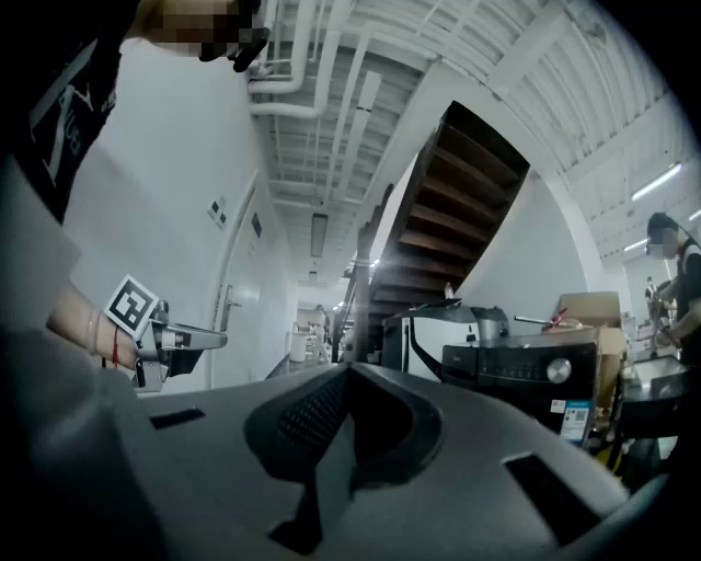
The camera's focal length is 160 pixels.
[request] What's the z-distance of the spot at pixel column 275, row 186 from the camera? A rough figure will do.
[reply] 5ft
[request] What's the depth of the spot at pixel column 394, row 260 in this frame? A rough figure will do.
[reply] 6ft
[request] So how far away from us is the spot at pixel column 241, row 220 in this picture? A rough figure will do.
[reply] 4ft
